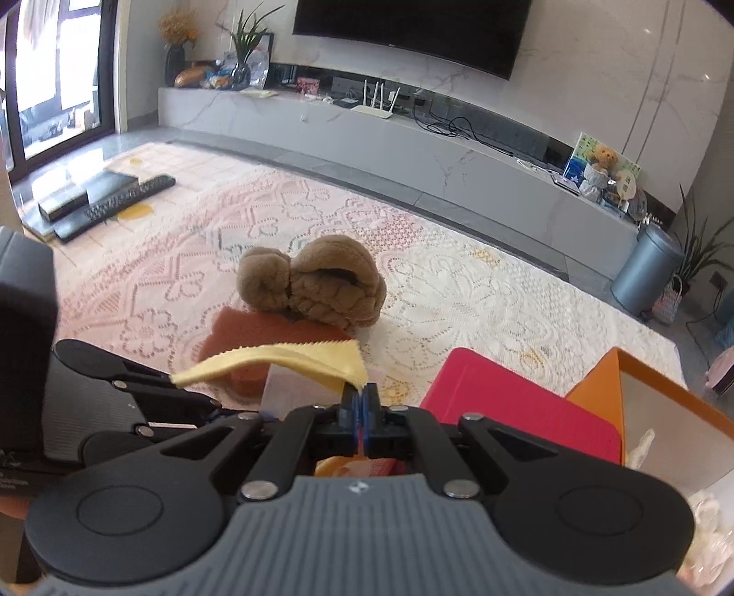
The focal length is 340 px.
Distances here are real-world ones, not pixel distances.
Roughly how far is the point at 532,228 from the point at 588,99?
75.9 cm

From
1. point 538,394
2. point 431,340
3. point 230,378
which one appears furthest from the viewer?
point 431,340

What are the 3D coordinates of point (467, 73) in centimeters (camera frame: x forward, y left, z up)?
(136.2, -51.9, 118.0)

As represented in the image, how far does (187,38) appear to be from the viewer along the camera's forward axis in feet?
5.231

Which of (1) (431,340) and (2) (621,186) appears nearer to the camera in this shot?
(1) (431,340)

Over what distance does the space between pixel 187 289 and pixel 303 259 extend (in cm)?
15.2

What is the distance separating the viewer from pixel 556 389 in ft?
1.010

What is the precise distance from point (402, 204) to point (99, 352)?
1.467 m

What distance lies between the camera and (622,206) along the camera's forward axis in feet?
4.239

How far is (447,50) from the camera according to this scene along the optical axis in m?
1.258

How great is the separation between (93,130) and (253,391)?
9.501ft

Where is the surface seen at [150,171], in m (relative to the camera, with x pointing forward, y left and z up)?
(0.509, 0.391, 0.255)

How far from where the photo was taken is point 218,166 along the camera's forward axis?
0.556 metres

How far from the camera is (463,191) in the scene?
154.1 centimetres

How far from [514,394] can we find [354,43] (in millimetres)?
1984

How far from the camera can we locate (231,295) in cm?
33.1

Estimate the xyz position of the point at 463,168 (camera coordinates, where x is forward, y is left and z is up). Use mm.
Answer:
(1472, -466, 665)

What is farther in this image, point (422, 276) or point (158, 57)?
point (158, 57)

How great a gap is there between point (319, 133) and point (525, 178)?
3.511 feet

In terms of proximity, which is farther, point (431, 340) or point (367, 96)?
point (367, 96)

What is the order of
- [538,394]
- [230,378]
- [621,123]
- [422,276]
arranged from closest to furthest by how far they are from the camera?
1. [538,394]
2. [230,378]
3. [422,276]
4. [621,123]

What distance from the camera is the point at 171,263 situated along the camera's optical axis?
1.149 feet

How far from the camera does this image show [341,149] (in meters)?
1.659
